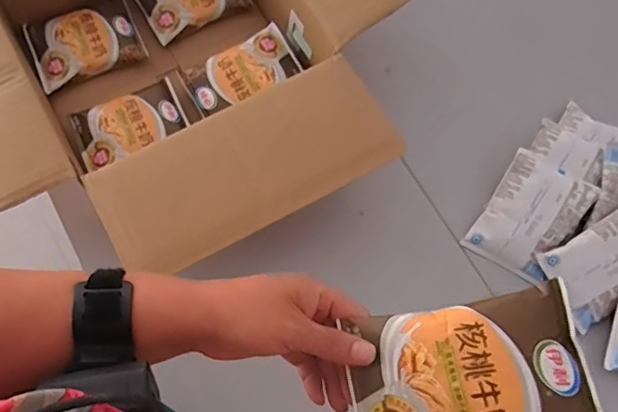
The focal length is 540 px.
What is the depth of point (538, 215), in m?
0.602
